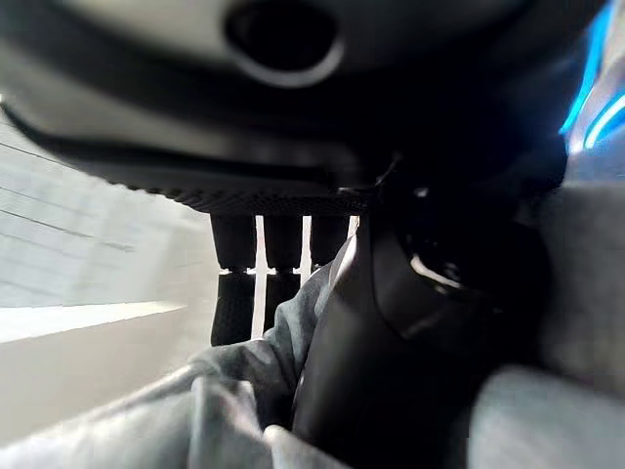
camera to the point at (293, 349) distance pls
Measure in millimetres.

96

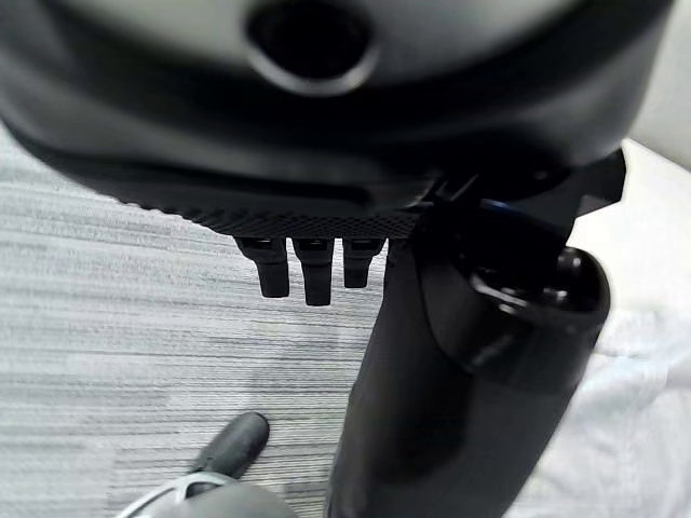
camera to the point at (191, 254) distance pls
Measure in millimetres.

609

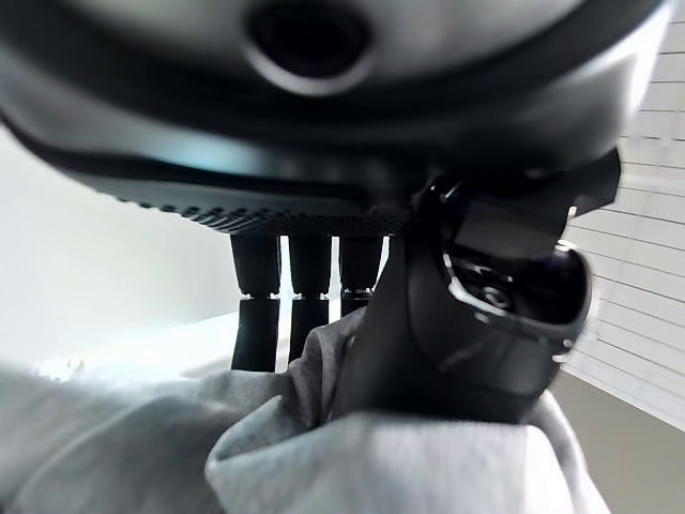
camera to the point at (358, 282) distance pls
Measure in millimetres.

139

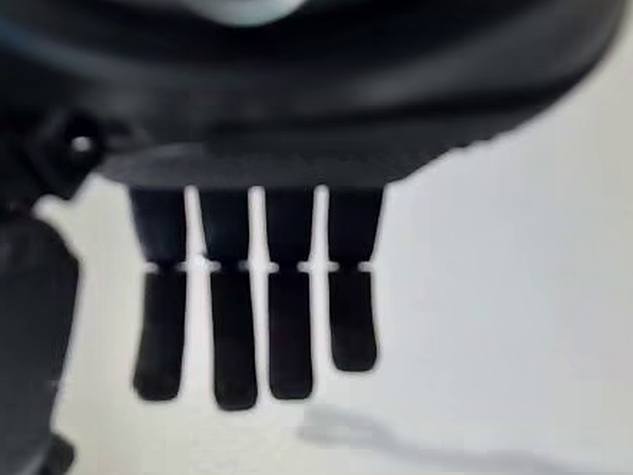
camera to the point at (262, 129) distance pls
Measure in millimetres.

62

